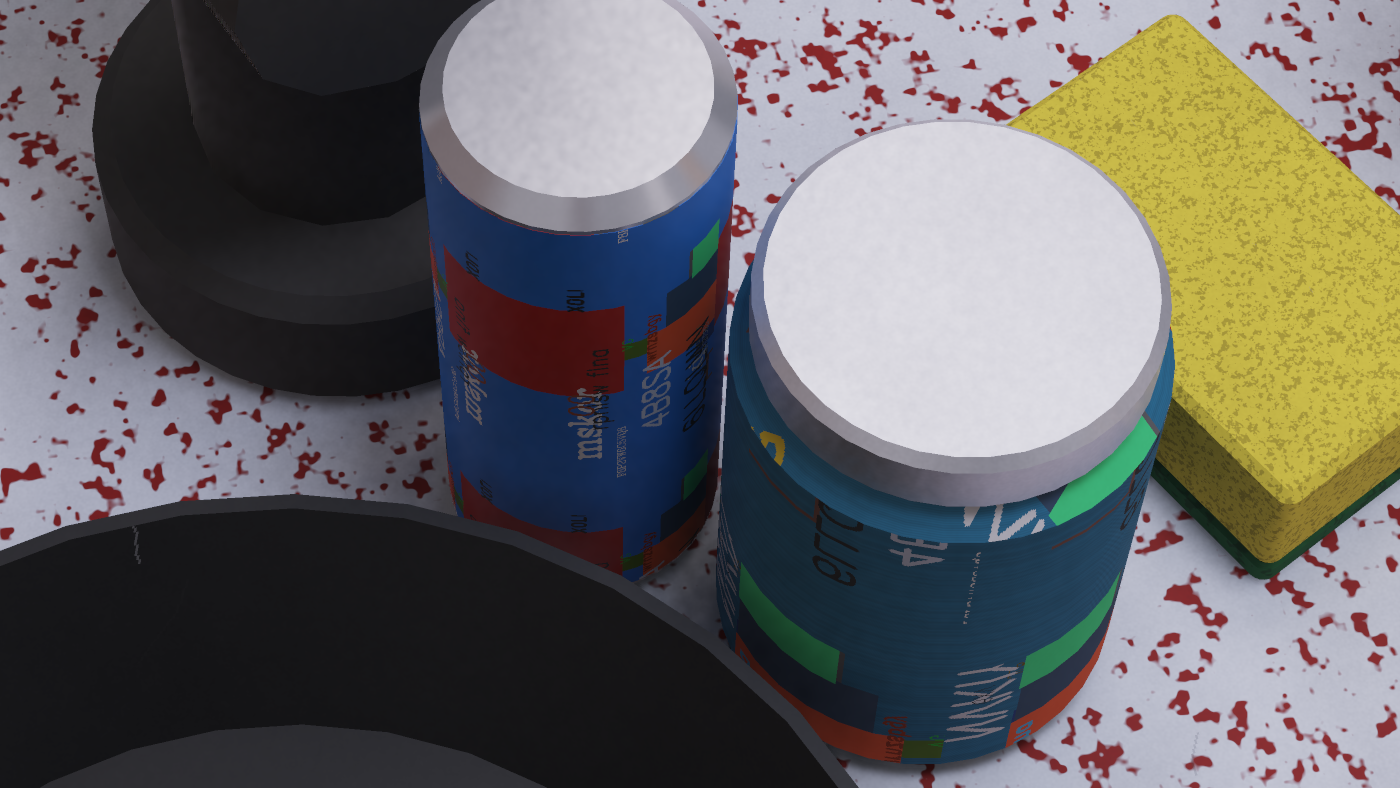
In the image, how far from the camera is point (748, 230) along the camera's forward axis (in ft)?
2.344

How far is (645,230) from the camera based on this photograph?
1.843 feet

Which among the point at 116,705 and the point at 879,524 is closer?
the point at 879,524

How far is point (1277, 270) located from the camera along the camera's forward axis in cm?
67.2

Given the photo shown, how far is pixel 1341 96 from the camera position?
73.6 centimetres

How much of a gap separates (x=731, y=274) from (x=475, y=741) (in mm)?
120

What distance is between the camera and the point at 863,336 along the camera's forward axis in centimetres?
56.8

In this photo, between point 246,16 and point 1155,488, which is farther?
point 1155,488

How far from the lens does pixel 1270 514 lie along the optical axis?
65.4 centimetres

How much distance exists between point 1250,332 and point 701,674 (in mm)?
132

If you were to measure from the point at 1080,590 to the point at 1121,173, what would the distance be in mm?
112

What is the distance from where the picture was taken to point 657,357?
0.598m

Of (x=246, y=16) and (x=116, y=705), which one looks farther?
(x=116, y=705)

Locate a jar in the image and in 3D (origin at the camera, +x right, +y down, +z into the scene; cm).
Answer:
[939,436], at (3.9, 0.7, 55.9)

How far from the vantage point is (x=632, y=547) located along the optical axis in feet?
2.145

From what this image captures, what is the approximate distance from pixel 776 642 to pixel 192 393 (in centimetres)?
13.9

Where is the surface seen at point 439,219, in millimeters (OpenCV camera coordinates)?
(-44, -29, 580)

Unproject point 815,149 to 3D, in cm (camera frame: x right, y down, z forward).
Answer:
(2.4, -5.2, 72.6)
